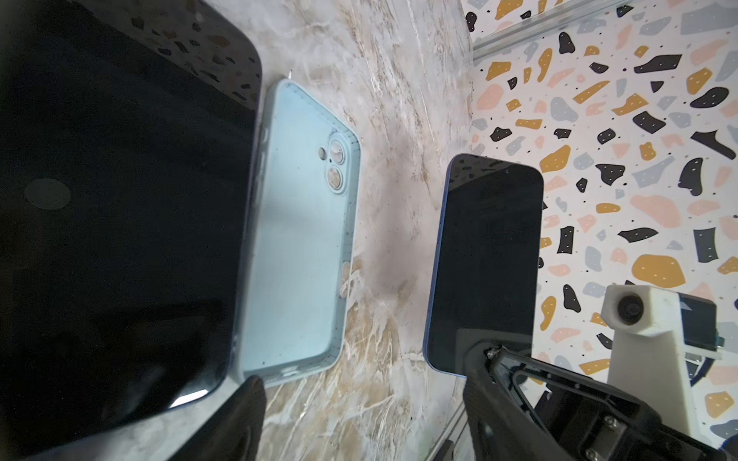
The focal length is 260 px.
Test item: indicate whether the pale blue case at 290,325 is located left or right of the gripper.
left

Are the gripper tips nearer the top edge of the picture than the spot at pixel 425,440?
yes

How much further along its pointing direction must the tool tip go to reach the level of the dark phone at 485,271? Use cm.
about 9.0 cm

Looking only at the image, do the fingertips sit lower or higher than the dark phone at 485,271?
lower

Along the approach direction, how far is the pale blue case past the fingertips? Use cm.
about 5.1 cm

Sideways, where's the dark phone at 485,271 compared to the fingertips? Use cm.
right by 8.7 cm

